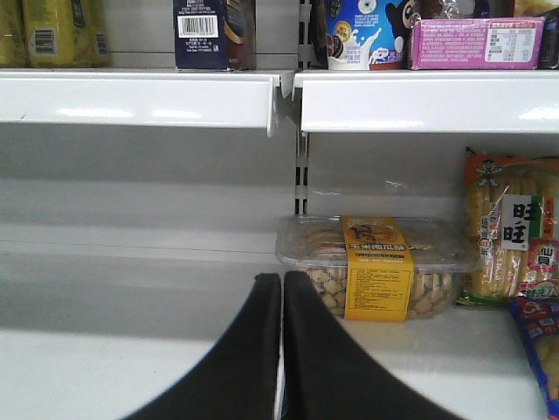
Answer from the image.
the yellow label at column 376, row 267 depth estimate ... 489mm
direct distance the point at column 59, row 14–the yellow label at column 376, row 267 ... 451mm
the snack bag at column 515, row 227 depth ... 554mm
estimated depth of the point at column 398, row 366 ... 459mm
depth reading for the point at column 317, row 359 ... 75mm
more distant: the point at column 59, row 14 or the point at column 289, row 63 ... The point at column 289, row 63
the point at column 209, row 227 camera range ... 676mm
